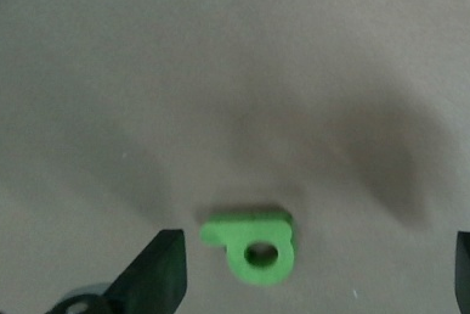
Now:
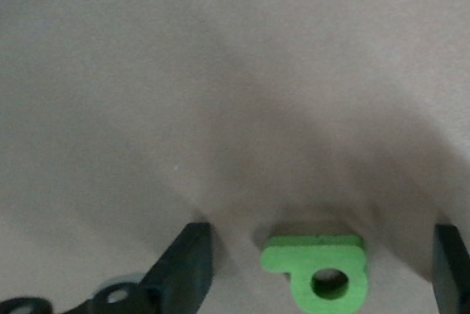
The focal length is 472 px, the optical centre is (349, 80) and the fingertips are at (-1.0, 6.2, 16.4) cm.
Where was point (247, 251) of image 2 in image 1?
[189, 227]
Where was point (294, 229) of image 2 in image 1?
[231, 207]
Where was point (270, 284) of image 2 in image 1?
[210, 256]
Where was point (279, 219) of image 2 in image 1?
[218, 198]
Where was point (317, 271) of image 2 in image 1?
[250, 244]
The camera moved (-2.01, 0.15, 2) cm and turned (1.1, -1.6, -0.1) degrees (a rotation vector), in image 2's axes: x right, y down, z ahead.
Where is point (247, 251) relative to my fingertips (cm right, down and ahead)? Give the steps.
In image 1: (189, 227)
Lens distortion: small
With the camera's turn undone = (189, 227) rotated by (-1.1, 1.6, 0.1) degrees = (202, 235)
Shift in x = 202 - 247 = -45 px
Pixels from centre = 202 - 349 = -147 px
Depth = (focal length × move right - pixels from centre × move ahead) / shift = (472 × (-2.01) - (-147) × 2) / (-45) = (-948.72 - (-294)) / (-45) = -654.72 / (-45) = 14.5 cm
Right of the camera = (x - centre x) × depth / focal length = (247 - 349) × 14.5 / 472 = -3.1 cm
Down from the camera = (y - centre y) × depth / focal length = (251 - 80) × 14.5 / 472 = 5.3 cm
From the fingertips = (right, down, depth) - fingertips = (-3.1, 5.3, 14.5) - (-1.0, 6.2, 16.4) = (-2.1, -0.9, -1.9) cm
Between the fingers? maybe
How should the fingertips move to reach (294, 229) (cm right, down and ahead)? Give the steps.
In image 1: (231, 207)
Lens distortion: small
With the camera's turn undone = (231, 207) rotated by (-1.1, 1.6, 0.1) degrees = (244, 216)
Shift in x = 244 - 294 = -50 px
Pixels from centre = 244 - 349 = -105 px
Depth = (focal length × move right - pixels from centre × move ahead) / shift = (472 × (-2.01) - (-105) × 2) / (-50) = (-948.72 - (-210)) / (-50) = -738.72 / (-50) = 14.8 cm
Right of the camera = (x - centre x) × depth / focal length = (294 - 349) × 14.8 / 472 = -1.7 cm
Down from the camera = (y - centre y) × depth / focal length = (229 - 80) × 14.8 / 472 = 4.7 cm
From the fingertips = (right, down, depth) - fingertips = (-1.7, 4.7, 14.8) - (-1.0, 6.2, 16.4) = (-0.7, -1.5, -1.6) cm
Between the fingers? maybe
